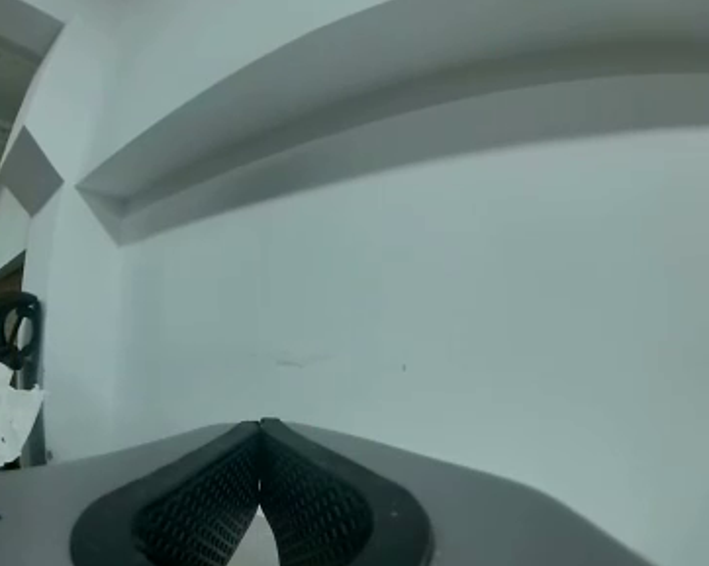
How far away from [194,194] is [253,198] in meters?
0.17

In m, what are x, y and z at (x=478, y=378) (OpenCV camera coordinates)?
(0.161, 0.119, 0.377)

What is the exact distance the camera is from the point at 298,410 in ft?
1.44

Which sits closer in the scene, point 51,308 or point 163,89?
point 163,89

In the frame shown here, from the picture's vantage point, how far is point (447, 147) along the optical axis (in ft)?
1.38

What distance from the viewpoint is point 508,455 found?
0.35m

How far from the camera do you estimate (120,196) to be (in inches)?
25.43

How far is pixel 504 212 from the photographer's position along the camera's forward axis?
39.1cm

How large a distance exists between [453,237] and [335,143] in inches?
9.53

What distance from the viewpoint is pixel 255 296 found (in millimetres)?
488

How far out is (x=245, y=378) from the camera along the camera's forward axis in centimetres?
47.5

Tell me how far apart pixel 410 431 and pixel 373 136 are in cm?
43.7

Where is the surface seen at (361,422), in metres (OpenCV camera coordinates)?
(0.017, 0.197, 0.411)

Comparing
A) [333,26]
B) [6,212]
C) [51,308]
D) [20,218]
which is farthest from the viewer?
[6,212]

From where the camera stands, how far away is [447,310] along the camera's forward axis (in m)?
0.40

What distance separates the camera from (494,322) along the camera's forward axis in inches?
14.98

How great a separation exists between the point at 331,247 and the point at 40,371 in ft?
2.47

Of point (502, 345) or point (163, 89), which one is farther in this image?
point (163, 89)

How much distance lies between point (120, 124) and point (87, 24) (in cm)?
59.6

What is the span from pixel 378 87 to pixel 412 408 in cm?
49.0

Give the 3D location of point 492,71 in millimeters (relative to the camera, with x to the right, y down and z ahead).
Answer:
(231, -314, 407)

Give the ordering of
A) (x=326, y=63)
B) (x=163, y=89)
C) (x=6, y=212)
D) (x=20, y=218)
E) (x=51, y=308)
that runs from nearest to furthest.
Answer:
(x=326, y=63) → (x=163, y=89) → (x=51, y=308) → (x=20, y=218) → (x=6, y=212)

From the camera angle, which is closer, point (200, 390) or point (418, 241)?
point (418, 241)
